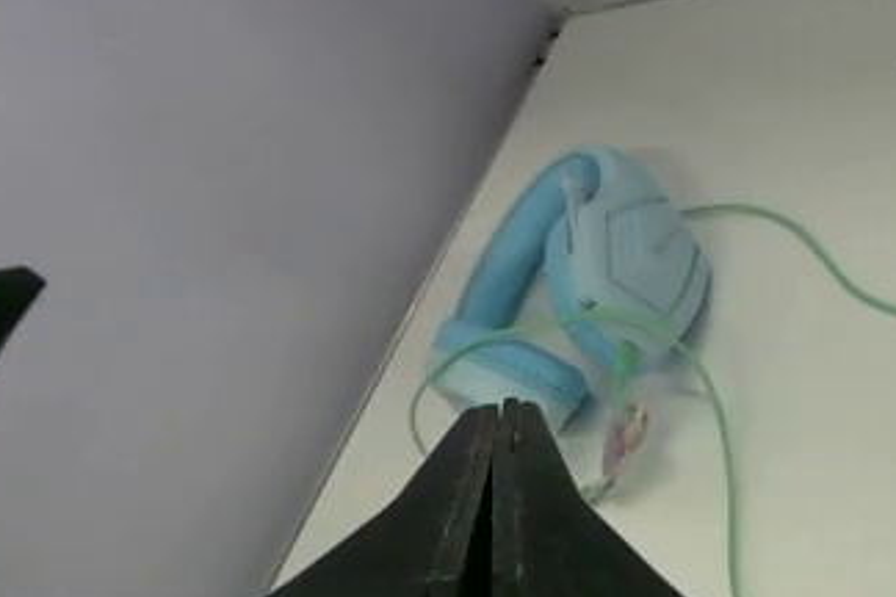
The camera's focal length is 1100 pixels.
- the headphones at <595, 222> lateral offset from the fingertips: 36 millimetres to the right
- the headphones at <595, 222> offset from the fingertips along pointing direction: 323 millimetres
